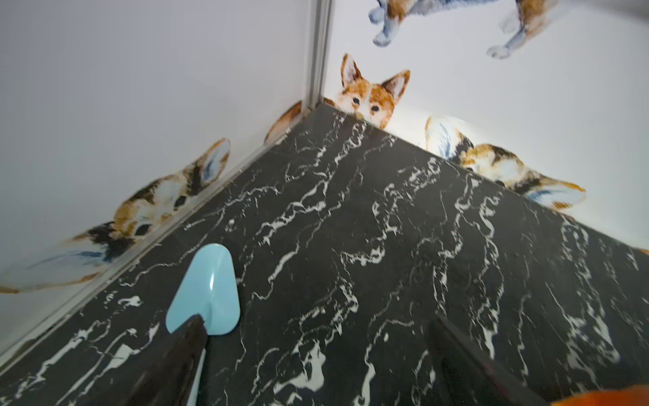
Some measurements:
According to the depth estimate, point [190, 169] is 34.9 cm from the camera.
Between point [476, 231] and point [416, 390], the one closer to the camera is point [416, 390].
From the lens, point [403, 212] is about 36.3 cm away.
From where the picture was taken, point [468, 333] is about 26.6 cm away.
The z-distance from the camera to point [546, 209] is 40.3 cm.
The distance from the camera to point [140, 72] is 24.9 cm.
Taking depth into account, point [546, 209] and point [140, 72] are 63.8 cm apart.
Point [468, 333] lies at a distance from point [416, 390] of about 9.2 cm.
